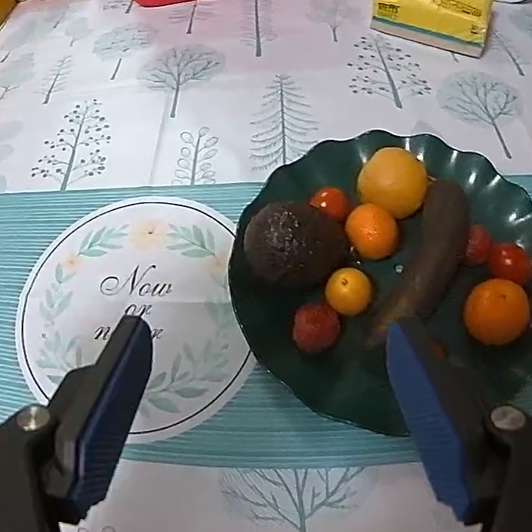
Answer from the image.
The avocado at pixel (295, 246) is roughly 2.7 inches across.
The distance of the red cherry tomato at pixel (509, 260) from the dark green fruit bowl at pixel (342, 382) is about 5.6 inches.
